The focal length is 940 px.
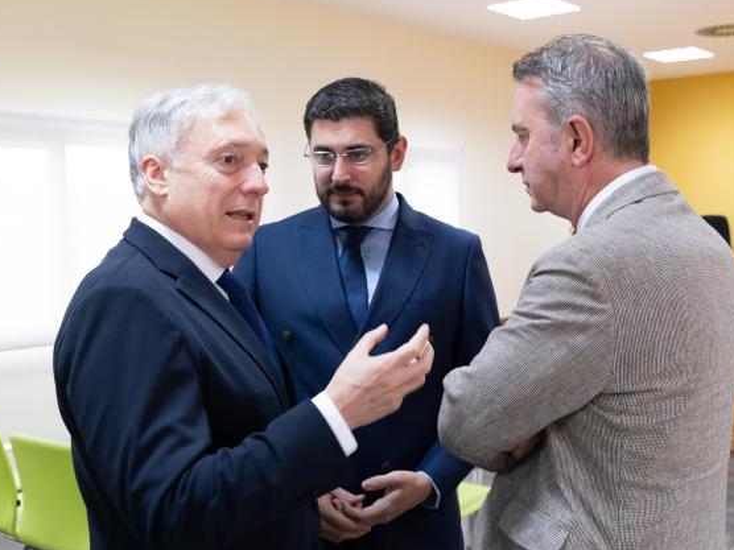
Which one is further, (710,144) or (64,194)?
(710,144)

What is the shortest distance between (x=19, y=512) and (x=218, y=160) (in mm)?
2444

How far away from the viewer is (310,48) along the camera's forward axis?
7583mm

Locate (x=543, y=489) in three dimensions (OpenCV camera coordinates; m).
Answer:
(0.24, 0.30, 1.29)

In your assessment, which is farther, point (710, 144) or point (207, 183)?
point (710, 144)

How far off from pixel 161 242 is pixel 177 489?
38cm

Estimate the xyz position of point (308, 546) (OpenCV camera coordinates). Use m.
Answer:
(-0.09, 0.43, 1.49)

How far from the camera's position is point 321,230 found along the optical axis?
6.67ft

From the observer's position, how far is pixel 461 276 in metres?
2.00

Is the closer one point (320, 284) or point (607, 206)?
point (607, 206)

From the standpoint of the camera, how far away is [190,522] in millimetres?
1170

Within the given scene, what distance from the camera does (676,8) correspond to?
7664 mm

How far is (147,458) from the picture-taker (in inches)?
46.9

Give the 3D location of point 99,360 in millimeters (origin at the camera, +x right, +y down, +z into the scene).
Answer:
(-338, 109, 1239)

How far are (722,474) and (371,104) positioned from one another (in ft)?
3.38

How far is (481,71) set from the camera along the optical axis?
9.57 metres

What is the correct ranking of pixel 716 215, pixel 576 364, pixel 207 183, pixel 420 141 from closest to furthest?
pixel 576 364 < pixel 207 183 < pixel 420 141 < pixel 716 215

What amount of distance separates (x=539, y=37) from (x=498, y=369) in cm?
843

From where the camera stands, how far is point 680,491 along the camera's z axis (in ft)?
4.10

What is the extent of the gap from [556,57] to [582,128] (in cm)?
12

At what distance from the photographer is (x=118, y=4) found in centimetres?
619

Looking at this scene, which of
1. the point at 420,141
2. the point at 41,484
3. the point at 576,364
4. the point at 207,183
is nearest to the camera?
the point at 576,364

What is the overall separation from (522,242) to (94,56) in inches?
214
